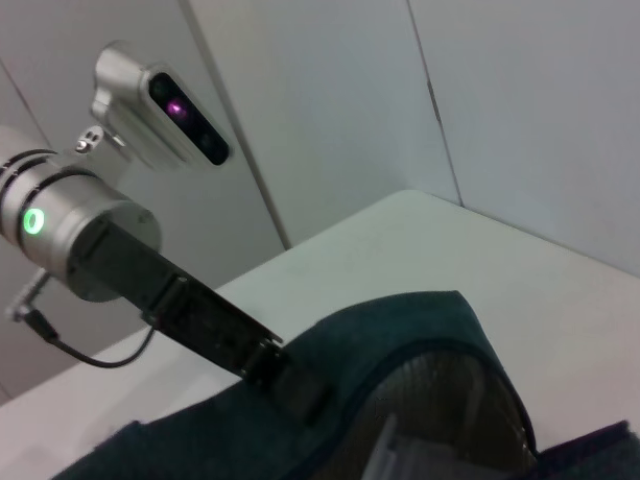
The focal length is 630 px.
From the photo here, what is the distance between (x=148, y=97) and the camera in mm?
361

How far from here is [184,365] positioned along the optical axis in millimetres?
661

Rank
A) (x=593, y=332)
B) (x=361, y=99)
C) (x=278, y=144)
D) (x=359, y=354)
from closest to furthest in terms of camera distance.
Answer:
(x=359, y=354)
(x=593, y=332)
(x=361, y=99)
(x=278, y=144)

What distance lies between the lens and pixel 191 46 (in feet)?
4.171

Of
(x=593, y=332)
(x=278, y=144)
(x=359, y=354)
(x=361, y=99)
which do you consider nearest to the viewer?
(x=359, y=354)

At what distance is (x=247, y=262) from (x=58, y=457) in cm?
91.3

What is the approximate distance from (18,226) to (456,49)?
38.2cm

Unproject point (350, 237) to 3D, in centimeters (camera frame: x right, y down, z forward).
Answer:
(3.8, -0.3, 78.7)

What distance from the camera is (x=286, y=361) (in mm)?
268

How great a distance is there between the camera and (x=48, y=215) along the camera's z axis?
319mm

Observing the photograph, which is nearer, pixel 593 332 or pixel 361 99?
pixel 593 332

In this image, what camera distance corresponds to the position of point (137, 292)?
290 mm

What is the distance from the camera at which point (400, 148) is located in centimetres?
74.6

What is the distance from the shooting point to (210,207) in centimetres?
141.4

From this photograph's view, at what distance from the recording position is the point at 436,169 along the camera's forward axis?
700 mm

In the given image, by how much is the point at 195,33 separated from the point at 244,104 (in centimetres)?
17.9

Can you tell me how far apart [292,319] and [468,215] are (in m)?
0.232

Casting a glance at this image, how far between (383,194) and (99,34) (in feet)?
2.285

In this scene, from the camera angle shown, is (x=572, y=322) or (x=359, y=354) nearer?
(x=359, y=354)

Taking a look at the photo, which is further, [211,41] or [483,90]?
[211,41]

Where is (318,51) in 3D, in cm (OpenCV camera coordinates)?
(-0.1, -24.0, 80.7)

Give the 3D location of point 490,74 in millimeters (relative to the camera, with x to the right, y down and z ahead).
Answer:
(140, -137, 523)

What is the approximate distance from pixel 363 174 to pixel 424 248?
0.219 metres
